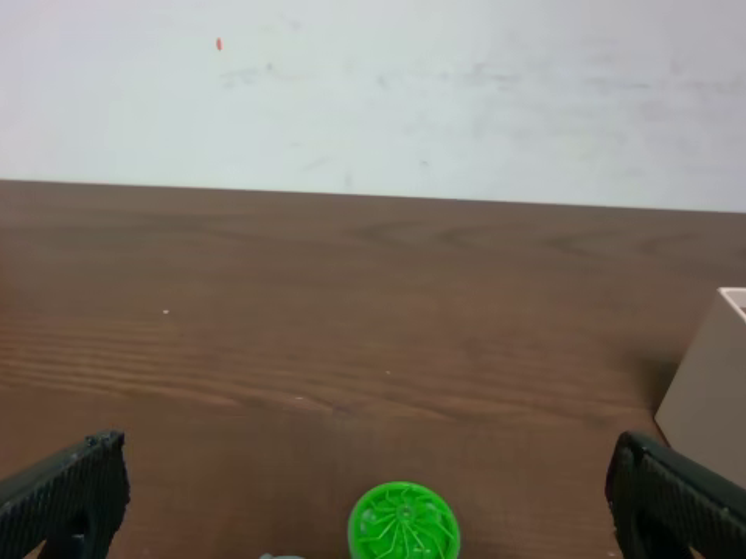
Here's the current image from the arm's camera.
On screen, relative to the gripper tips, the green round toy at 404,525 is lower.
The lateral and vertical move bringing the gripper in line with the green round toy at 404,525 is 0.8 in to the right and 5.1 in down.
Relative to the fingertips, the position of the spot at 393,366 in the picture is higher.
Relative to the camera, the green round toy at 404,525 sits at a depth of 9.0 in.
